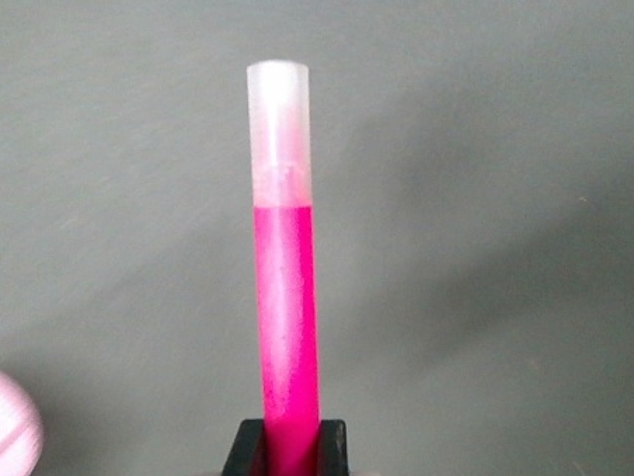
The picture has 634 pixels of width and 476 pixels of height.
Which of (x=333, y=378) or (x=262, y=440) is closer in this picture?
(x=262, y=440)

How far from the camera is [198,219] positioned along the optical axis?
0.270m

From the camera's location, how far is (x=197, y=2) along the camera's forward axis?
0.823 ft

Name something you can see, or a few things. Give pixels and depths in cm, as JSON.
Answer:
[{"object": "pink marker", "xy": [286, 336], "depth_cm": 14.1}]

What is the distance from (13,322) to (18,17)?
0.149m

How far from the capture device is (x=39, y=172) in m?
0.268

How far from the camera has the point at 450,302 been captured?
0.273 m

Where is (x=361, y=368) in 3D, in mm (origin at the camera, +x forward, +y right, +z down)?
(281, 23, 68)

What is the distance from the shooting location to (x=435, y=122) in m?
0.257

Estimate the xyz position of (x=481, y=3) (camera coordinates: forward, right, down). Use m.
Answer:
(0.246, 0.074, -0.104)

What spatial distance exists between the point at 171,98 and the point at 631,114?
21.5 cm

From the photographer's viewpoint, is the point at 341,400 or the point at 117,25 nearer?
the point at 117,25

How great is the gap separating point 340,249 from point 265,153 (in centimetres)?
13.5

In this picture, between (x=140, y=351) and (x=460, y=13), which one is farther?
(x=140, y=351)

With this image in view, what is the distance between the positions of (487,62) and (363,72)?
0.056 m

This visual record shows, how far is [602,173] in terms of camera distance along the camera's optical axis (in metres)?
0.258

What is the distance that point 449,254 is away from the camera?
0.268 m

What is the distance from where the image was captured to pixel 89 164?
26.7 cm
